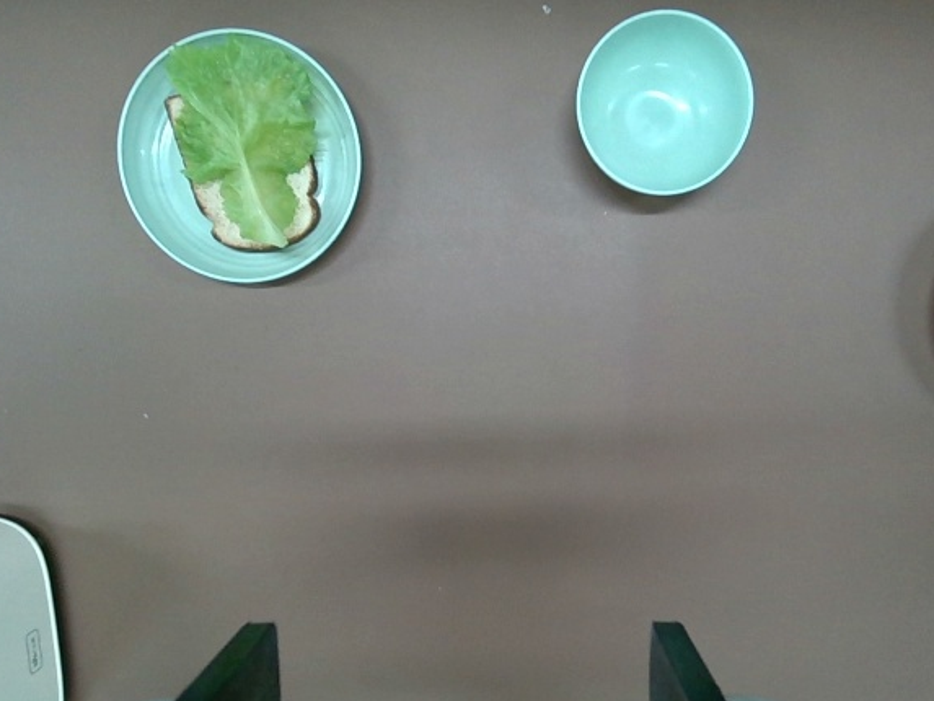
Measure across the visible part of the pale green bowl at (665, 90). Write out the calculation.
Real span ~ 13.4 cm
Edges: (577, 102), (752, 102)
Span in the image = 752 - 577 = 175 px
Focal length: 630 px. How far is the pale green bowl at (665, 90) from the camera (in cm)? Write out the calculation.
Distance = focal length * real span / span in the image = 630 * 13.4 / 175 = 48.2 cm
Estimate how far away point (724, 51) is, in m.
0.484
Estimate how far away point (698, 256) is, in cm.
54.5
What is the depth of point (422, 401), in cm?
56.5
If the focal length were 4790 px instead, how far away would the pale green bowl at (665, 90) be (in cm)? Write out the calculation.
Distance = focal length * real span / span in the image = 4790 * 13.4 / 175 = 366.8 cm
